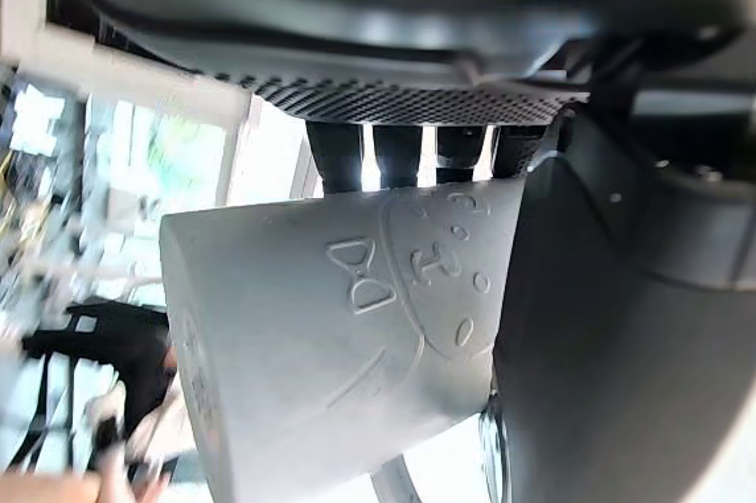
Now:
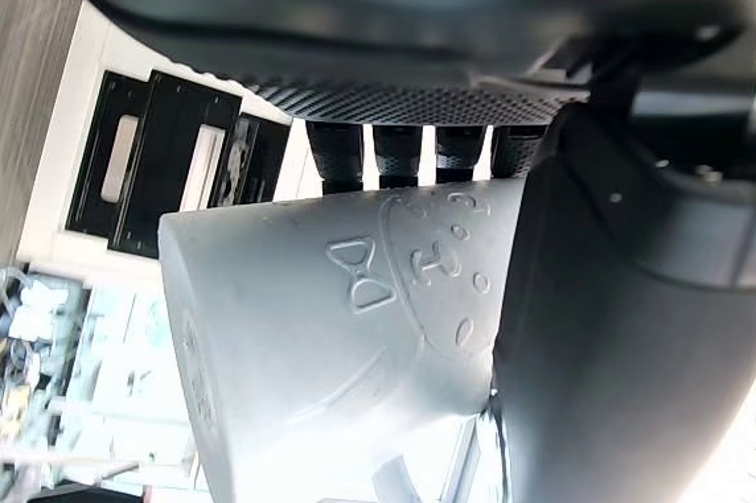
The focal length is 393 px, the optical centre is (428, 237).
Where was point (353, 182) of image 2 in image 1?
on the gripper
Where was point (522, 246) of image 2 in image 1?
on the gripper
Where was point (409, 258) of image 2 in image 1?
moved
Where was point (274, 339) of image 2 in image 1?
moved
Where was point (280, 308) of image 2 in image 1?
moved
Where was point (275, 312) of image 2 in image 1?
moved
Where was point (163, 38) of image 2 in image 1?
on the gripper
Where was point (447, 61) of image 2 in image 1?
on the gripper
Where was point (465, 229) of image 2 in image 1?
moved
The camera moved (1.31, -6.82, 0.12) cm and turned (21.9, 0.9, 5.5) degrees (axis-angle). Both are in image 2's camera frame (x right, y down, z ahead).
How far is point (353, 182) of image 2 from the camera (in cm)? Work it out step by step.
In image 1: it moves with the camera, so can't triangulate
Depth by eye: about 14.0 cm
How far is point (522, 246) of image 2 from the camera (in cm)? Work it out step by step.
In image 1: it moves with the camera, so can't triangulate
Depth by eye: about 6.5 cm
